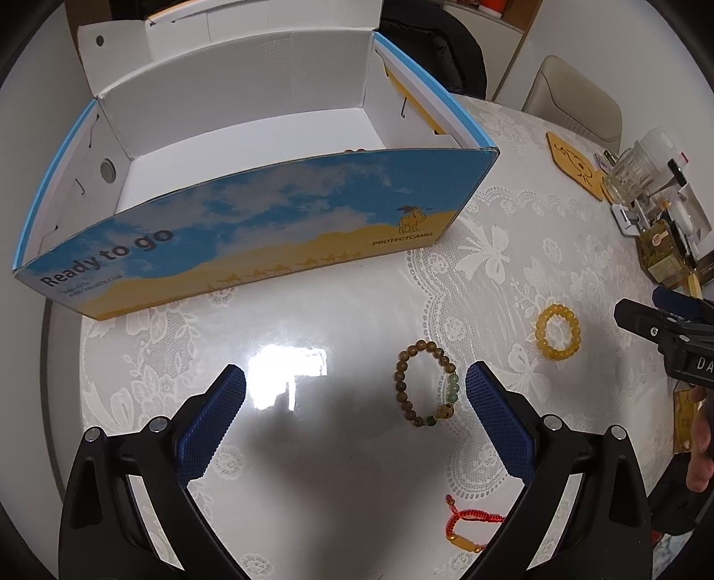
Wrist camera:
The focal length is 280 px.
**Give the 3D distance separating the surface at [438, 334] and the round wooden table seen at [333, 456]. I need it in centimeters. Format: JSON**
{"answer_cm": null}

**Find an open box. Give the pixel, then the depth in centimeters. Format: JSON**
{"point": [250, 232], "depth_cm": 14.9}

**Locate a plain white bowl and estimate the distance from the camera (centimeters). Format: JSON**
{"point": null, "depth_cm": null}

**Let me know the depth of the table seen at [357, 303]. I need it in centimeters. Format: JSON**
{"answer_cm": 21.5}

